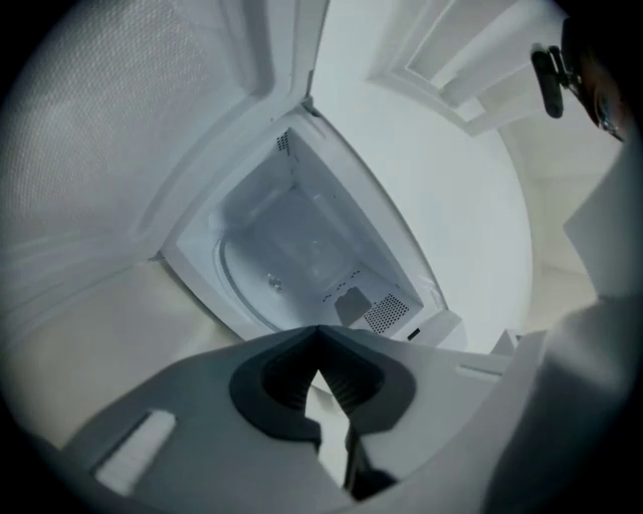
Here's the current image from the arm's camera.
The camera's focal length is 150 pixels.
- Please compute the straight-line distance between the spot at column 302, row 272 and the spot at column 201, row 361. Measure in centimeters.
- 33.5 cm
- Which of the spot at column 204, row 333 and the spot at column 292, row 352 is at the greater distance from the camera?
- the spot at column 204, row 333
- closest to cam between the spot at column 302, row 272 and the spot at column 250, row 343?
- the spot at column 250, row 343
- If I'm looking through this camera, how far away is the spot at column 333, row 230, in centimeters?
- 38.5 cm
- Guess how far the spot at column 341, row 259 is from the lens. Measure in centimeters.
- 39.5 cm
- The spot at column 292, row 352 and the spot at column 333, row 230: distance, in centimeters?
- 33.3 cm
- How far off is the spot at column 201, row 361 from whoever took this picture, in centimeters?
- 5.3 cm
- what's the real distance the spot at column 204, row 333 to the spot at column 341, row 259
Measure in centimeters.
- 33.0 cm
